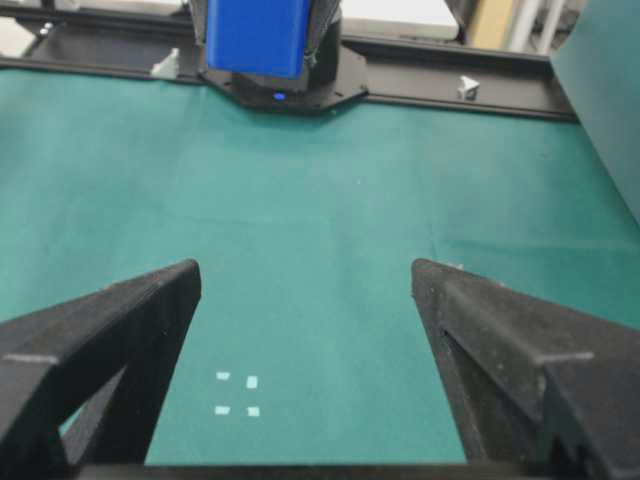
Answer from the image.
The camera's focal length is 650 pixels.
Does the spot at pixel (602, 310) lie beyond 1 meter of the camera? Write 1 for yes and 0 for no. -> 0
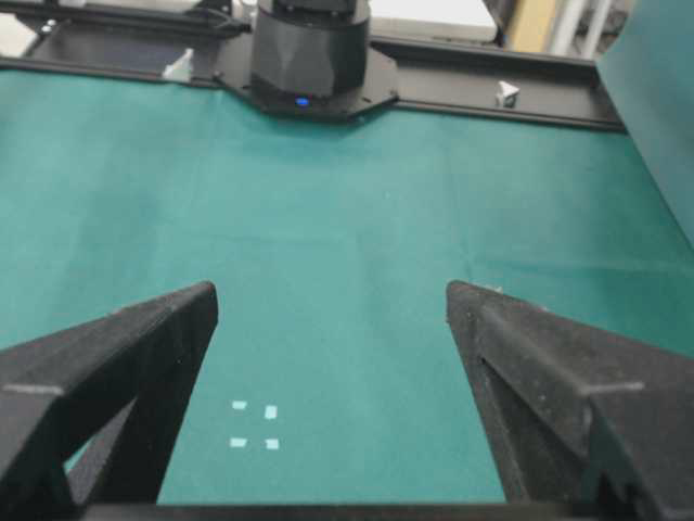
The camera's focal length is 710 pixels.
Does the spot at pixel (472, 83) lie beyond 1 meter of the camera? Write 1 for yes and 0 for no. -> 0
